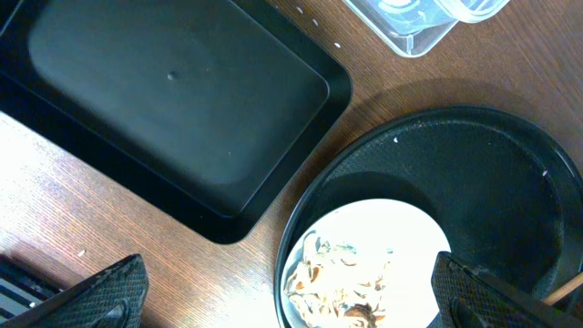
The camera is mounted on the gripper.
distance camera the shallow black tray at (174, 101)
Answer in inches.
around 10.6 inches

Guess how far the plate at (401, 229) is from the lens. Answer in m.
around 0.316 meters

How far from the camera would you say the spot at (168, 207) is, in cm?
around 26.4 centimeters

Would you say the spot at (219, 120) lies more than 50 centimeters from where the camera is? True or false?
false

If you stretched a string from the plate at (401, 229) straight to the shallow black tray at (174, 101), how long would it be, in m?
around 0.261 meters

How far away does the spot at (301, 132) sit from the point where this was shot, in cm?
around 28.9 centimeters

